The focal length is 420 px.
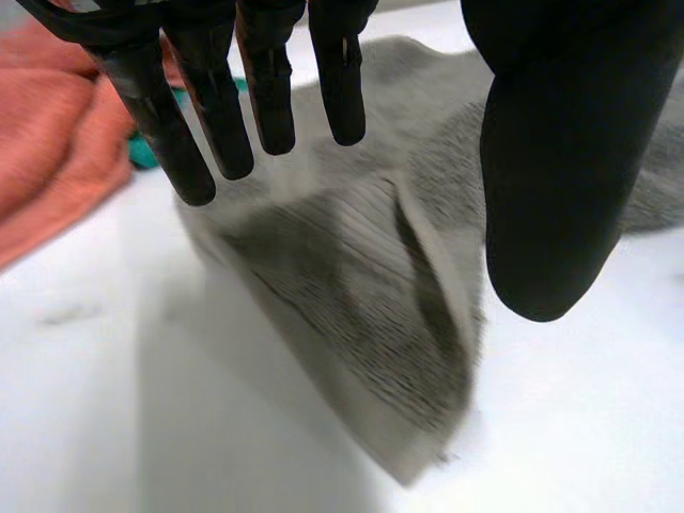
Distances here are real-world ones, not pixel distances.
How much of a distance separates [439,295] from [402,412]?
0.055 meters

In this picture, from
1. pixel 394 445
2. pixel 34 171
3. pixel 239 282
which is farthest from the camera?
pixel 34 171

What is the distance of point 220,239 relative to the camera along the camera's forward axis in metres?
0.219

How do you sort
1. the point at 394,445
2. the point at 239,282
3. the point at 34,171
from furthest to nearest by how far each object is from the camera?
the point at 34,171
the point at 239,282
the point at 394,445

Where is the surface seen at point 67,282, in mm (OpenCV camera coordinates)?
(-141, 12, 213)

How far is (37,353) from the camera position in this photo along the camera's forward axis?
0.183m

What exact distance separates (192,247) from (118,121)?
0.415 feet

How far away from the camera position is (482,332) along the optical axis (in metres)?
0.167

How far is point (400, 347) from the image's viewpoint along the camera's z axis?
16.8cm

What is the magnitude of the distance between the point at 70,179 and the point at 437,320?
257 millimetres

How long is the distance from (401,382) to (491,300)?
0.054 meters

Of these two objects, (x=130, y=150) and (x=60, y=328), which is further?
(x=130, y=150)

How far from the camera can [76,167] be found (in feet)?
0.916

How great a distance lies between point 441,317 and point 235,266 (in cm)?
10.0

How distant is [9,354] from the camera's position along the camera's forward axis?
7.23 inches

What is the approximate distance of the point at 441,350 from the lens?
16.5 centimetres

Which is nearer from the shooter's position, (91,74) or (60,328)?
(60,328)

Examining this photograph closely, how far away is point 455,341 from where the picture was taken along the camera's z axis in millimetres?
165

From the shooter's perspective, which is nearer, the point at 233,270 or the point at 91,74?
the point at 233,270

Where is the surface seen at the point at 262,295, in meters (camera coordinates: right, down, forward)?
(-0.037, 0.016, 0.191)

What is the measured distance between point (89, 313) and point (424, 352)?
15.6 centimetres

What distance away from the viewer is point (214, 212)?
236 mm

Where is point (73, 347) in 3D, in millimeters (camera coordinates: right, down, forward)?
(-119, 39, 183)
